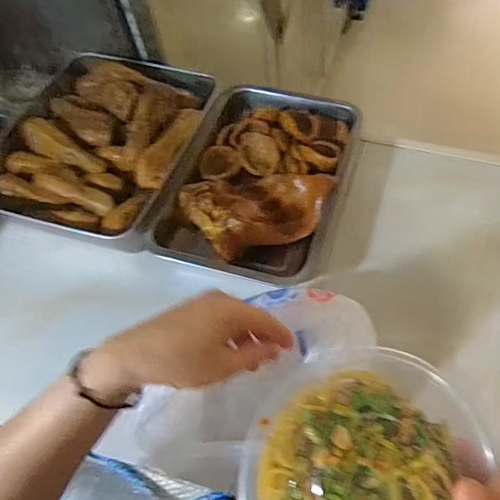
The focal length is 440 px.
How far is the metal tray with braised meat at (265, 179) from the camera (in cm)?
58.6
